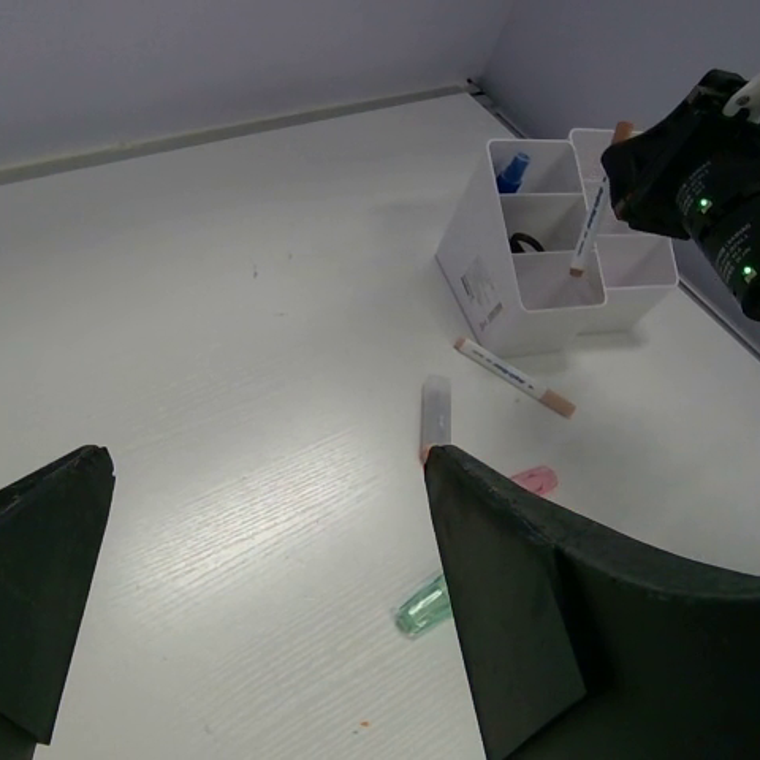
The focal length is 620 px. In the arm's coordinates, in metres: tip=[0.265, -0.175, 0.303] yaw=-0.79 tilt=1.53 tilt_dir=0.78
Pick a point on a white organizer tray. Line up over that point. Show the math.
White organizer tray: at (516, 317)
Spot straight below the gripper: (194, 695)
Error right in the image ≈ 0.248 m
Error up in the image ≈ 0.295 m
Image right, in the arm's axes = (cos(yaw), sin(yaw)) = (cos(-0.79), sin(-0.79)) = (0.704, -0.710)
Image up, in the arm's axes = (-sin(yaw), cos(yaw)) = (0.710, 0.704)
Move = error right × image right + error up × image up = 0.248 × (0.704, -0.710) + 0.295 × (0.710, 0.704) = (0.384, 0.032) m
Goal = tip + move = (0.265, -0.175) + (0.384, 0.032) = (0.649, -0.143) m
Distance to move = √(0.384² + 0.032²) = 0.385 m
Lined up already (within 0.02 m)? 0.385 ≥ 0.02, so no
